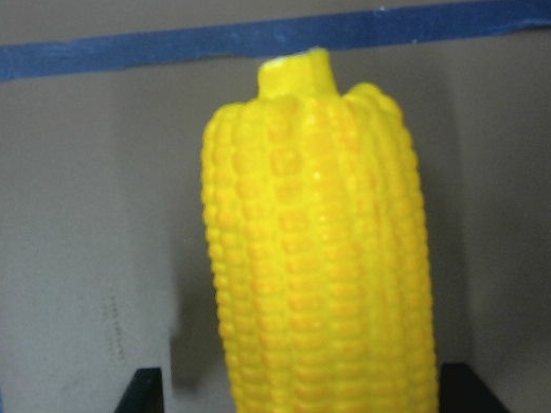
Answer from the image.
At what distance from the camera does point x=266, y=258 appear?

Point x=266, y=258 appears at a camera distance of 10.0 cm.

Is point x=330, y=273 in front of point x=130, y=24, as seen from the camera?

yes

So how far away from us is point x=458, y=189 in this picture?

Along the camera's viewing axis, point x=458, y=189 is 14.2 cm out.

